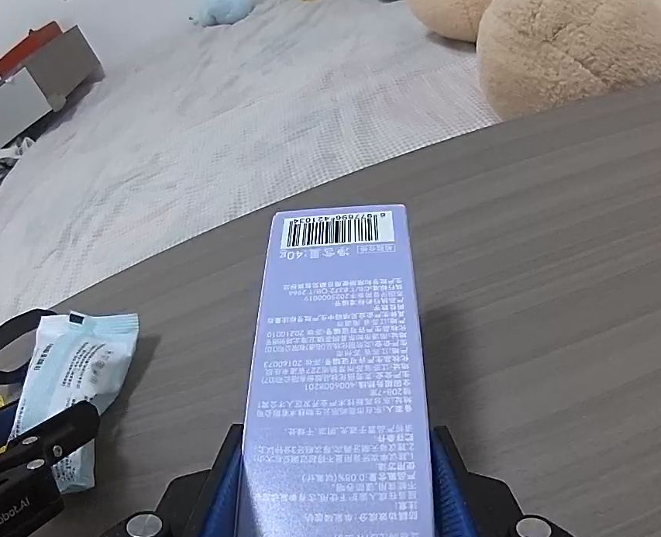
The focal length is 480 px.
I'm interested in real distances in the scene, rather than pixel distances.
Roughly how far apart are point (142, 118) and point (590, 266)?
0.979 m

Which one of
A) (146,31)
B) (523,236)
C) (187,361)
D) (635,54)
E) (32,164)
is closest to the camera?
(523,236)

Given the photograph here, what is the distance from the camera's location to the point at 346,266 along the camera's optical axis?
0.137 m

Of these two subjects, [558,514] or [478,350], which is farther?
[478,350]

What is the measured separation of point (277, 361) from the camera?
11.9cm

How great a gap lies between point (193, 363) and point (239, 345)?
2.7 cm

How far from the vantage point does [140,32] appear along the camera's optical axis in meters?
1.551

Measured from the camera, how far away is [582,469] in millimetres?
126

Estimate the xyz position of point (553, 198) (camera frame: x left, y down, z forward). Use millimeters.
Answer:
(-107, -36, 212)

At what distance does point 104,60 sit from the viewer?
1.601 metres

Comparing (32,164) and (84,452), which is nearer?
(84,452)

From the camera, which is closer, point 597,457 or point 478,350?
point 597,457

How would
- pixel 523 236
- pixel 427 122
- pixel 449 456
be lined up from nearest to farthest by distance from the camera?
pixel 449 456 → pixel 523 236 → pixel 427 122

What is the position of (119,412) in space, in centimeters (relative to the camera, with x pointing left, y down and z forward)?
(10.8, 7.1, 21.8)

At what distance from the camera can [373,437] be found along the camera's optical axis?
4.00 inches

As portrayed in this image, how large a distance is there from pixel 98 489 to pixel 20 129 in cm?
158.7

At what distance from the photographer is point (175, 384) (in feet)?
0.713

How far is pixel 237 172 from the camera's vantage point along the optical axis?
0.576 m

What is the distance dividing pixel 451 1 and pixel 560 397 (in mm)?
600

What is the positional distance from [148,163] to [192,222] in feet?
0.881

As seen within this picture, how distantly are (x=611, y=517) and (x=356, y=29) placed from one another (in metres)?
0.938

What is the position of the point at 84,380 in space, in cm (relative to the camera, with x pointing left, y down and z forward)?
(12.3, 5.3, 20.9)

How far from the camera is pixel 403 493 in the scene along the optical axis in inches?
3.60
